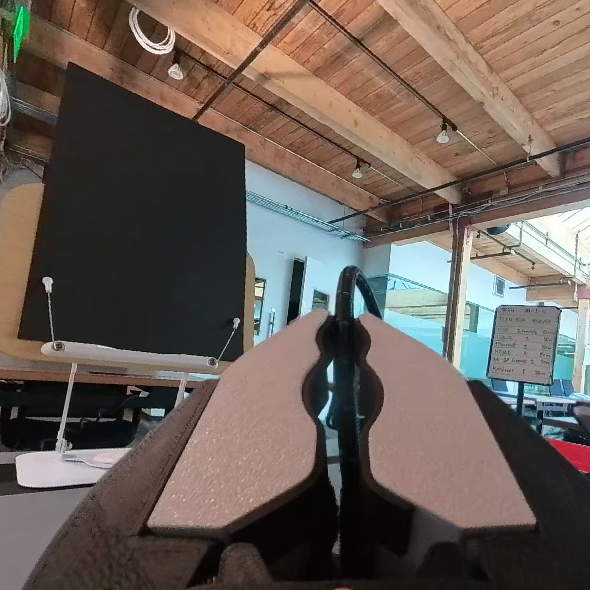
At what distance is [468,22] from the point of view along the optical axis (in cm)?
296.0

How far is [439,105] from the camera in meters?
3.843

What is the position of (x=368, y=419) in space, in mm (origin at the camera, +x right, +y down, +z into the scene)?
(20, 34, 99)

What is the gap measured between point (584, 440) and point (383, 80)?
3.343 m

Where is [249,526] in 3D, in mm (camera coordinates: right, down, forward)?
(-7, 38, 61)

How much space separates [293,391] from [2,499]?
483 millimetres

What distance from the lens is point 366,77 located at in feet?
12.156

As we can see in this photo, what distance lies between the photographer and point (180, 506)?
6.5 cm

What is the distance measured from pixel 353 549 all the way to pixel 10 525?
16.00 inches

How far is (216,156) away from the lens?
775mm

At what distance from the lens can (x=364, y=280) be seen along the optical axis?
15.6 centimetres

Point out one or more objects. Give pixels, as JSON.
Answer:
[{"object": "white stand", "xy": [67, 408]}, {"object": "black hdmi cable", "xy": [347, 433]}]

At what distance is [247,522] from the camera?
0.201ft

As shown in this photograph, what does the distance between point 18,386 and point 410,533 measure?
1975 mm

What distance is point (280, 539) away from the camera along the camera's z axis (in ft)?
0.213
